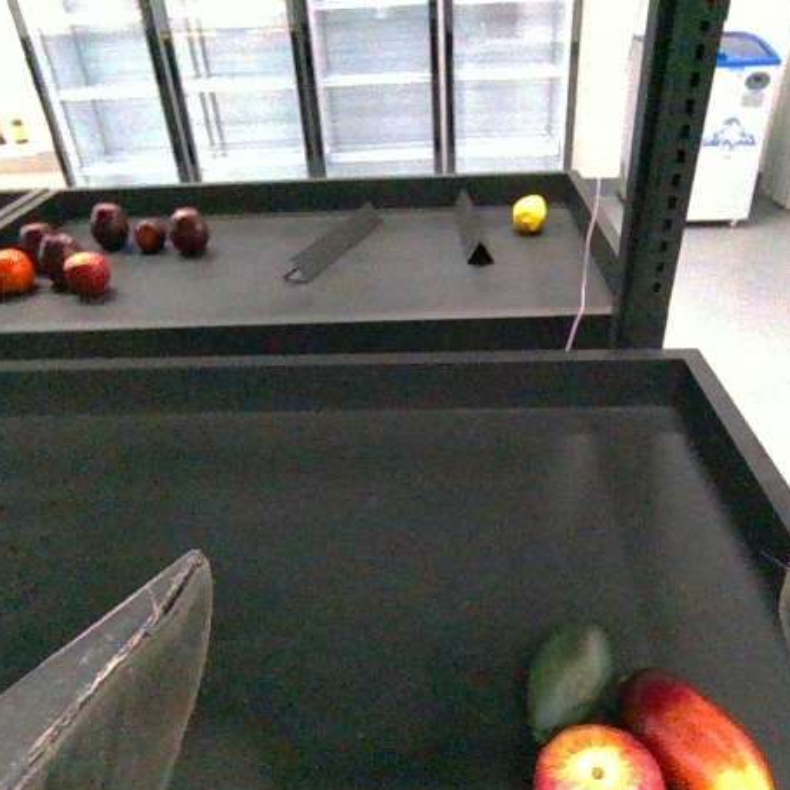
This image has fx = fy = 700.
Question: In the gripper's own coordinates, how far up or down is the apple near (x=599, y=782) from its approach axis? (in m) Answer in JSON. Count up as positive.
Answer: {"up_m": -0.322}

Question: Where does the apple near (x=599, y=782) sit laterally compared with the fingertips? (in m) Answer in JSON. Count right as positive.
Answer: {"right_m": 0.088}

